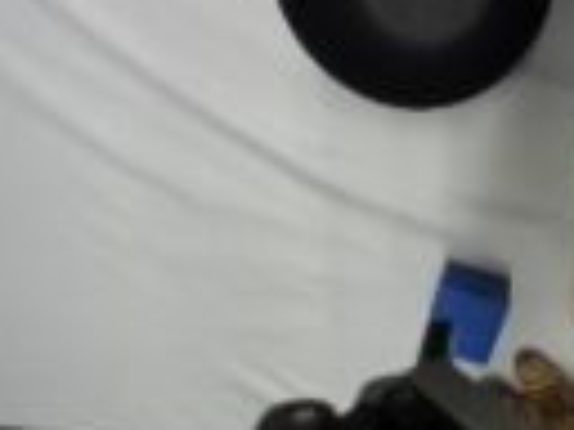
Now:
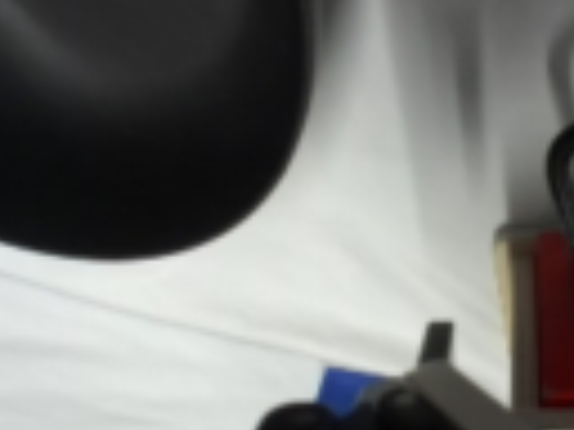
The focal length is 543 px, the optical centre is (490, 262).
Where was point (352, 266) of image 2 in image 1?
[489, 175]
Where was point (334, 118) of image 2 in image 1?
[508, 80]
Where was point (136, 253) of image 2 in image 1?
[424, 108]
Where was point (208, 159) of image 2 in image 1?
[452, 81]
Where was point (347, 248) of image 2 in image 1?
[490, 162]
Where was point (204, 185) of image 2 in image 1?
[454, 89]
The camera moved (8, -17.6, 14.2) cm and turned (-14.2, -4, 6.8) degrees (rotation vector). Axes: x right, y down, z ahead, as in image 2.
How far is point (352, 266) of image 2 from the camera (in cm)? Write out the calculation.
In image 1: (489, 175)
Lens distortion: small
With the camera's turn undone = (489, 175) rotated by (14.2, 4, -6.8) degrees = (509, 27)
Shift in y = 27 - 266 = -239 px
Pixels from centre = 27 - 262 = -235 px
Depth = (focal length * move down - pixels from centre * move ahead) / shift = (543 * (-17.6) - (-235) * 14.2) / (-239) = (-9556.8 - (-3337)) / (-239) = -6219.8 / (-239) = 26.0 cm
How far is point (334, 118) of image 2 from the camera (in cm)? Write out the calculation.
In image 1: (508, 80)
Lens distortion: small
With the camera's turn undone = (508, 80) rotated by (14.2, 4, -6.8) degrees = (518, -91)
Shift in y = -91 - 118 = -209 px
Pixels from centre = -91 - 262 = -353 px
Depth = (focal length * move down - pixels from centre * move ahead) / shift = (543 * (-17.6) - (-353) * 14.2) / (-209) = (-9556.8 - (-5012.6)) / (-209) = -4544.2 / (-209) = 21.7 cm
